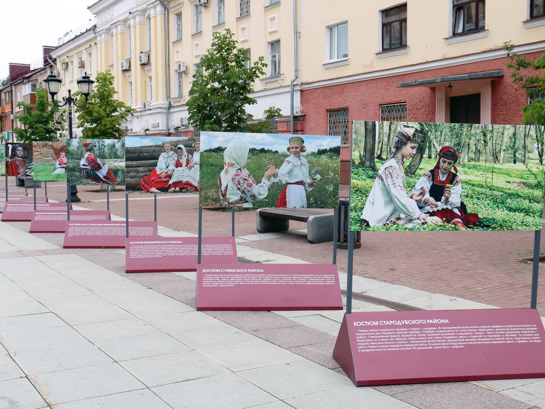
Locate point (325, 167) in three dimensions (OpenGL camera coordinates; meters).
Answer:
(0.63, 0.43, -6.80)

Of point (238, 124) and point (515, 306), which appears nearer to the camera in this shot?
point (515, 306)

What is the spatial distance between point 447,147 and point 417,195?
1.44 feet

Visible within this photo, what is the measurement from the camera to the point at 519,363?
4.09 m

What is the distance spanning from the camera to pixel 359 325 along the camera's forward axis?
4151 millimetres

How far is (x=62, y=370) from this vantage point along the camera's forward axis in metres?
4.15

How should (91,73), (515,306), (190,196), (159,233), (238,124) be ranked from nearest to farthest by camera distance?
(515,306), (159,233), (238,124), (190,196), (91,73)

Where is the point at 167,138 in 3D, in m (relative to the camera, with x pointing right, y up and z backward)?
(-1.67, 1.05, -9.25)

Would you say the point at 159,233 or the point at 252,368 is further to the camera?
the point at 159,233

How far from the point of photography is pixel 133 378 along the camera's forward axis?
157 inches

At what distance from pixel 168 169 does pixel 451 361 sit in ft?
19.5

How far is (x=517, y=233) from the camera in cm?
1142

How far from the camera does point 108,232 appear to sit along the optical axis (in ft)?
33.5

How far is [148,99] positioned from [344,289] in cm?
3205

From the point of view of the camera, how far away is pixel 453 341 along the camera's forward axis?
4.14 metres

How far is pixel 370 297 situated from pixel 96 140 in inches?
356

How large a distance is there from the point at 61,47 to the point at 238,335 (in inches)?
1952

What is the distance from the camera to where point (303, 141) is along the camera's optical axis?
6.76 metres

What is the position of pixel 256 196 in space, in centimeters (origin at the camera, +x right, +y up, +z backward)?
(-19, 9, -668)

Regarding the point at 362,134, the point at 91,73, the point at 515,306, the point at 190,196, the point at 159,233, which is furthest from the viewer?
the point at 91,73

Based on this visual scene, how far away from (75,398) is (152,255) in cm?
437

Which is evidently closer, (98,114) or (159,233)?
(159,233)

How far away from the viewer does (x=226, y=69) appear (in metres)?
17.3
